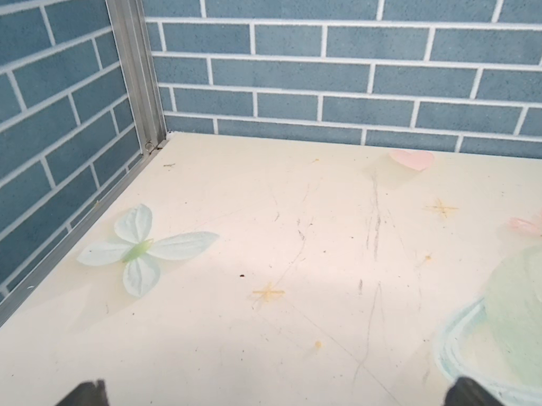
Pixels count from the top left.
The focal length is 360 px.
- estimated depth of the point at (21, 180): 0.342 metres.
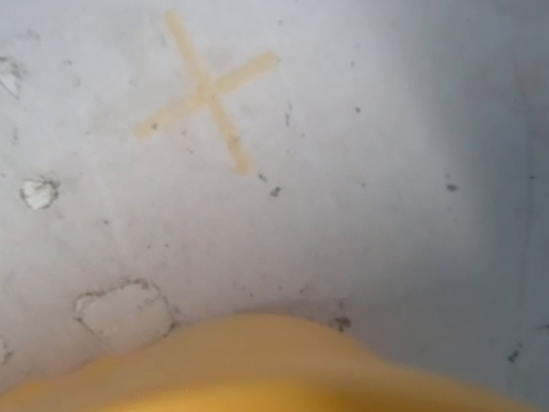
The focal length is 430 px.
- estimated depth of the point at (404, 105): 0.099 metres.
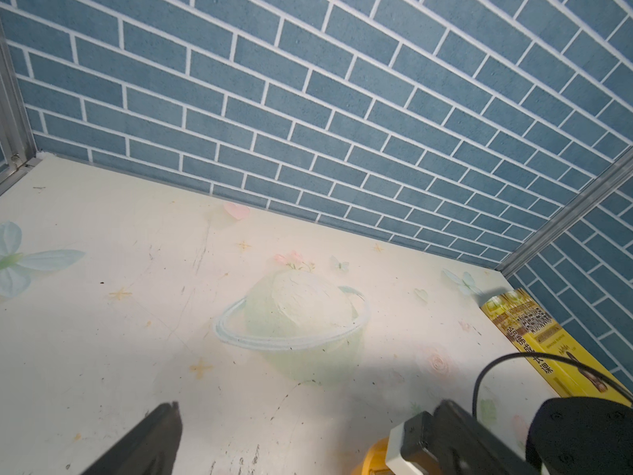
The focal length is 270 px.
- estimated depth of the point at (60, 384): 0.233 metres.
